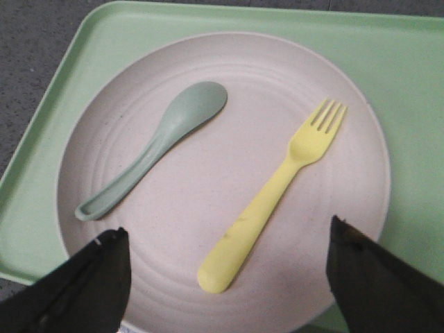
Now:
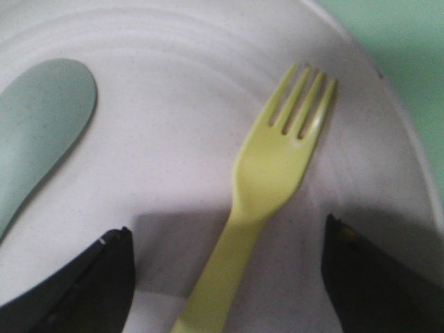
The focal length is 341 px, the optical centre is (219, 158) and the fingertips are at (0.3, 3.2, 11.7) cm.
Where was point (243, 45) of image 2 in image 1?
[304, 88]
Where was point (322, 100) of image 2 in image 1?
[339, 116]
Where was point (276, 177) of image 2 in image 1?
[311, 148]
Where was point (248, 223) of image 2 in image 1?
[293, 166]
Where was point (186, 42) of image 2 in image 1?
[275, 83]
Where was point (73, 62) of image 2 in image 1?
[218, 84]
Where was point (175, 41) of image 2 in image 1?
[270, 82]
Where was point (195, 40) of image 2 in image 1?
[281, 83]
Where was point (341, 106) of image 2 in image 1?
[349, 120]
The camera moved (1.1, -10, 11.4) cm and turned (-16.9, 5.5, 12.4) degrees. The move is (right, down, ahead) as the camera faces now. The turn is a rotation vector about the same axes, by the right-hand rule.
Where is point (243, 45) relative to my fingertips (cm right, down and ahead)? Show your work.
Match in image 1: (304, 88)
Lens distortion: small
Without the rotation = (304, 88) rotated by (16.9, -5.5, -12.4) degrees = (248, -40)
Disparity in y = -40 − 45 = -85 px
Pixels from centre = -40 − 158 = -198 px
Depth = (focal length × move down − pixels from centre × move ahead) ÷ disparity = (341 × (-10) − (-198) × 11.4) ÷ (-85) = (-3410 − (-2257.2)) ÷ (-85) = -1152.8 ÷ (-85) = 13.6 cm
Right of the camera = (x − centre x) × depth ÷ focal length = (243 − 219) × 13.6 ÷ 341 = 1.0 cm
Down from the camera = (y − centre y) × depth ÷ focal length = (45 − 158) × 13.6 ÷ 341 = -4.5 cm
From the fingertips = (right, down, depth) − fingertips = (1.0, -4.5, 13.6) − (0.3, 3.2, 11.7) = (0.7, -7.7, 1.9) cm
Would closing now pinch that exact spot? no
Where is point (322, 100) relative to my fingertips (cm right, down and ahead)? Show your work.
Match in image 1: (339, 116)
Lens distortion: small
Without the rotation = (339, 116) rotated by (16.9, -5.5, -12.4) degrees = (289, -14)
Disparity in y = -14 − 100 = -114 px
Pixels from centre = -14 − 158 = -172 px
Depth = (focal length × move down − pixels from centre × move ahead) ÷ disparity = (341 × (-10) − (-172) × 11.4) ÷ (-114) = (-3410 − (-1960.8)) ÷ (-114) = -1449.2 ÷ (-114) = 12.7 cm
Right of the camera = (x − centre x) × depth ÷ focal length = (322 − 219) × 12.7 ÷ 341 = 3.8 cm
Down from the camera = (y − centre y) × depth ÷ focal length = (100 − 158) × 12.7 ÷ 341 = -2.2 cm
From the fingertips = (right, down, depth) − fingertips = (3.8, -2.2, 12.7) − (0.3, 3.2, 11.7) = (3.5, -5.4, 1.0) cm
Would closing now pinch that exact spot? no
